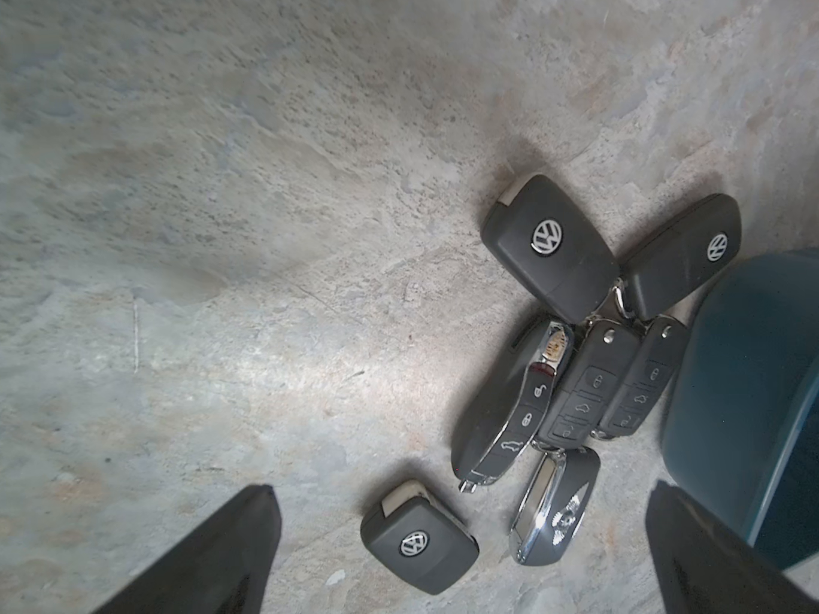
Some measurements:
Q: How wide is the black car key at pixel (537,233), for grasping purposes, in cm? Answer in a sentence.
A: The black car key at pixel (537,233) is roughly 3.3 cm across.
Q: How far away does the black car key at pixel (537,233) sit from the point where this was shot, in cm? Answer in a sentence.
A: The black car key at pixel (537,233) sits 14.3 cm from the camera.
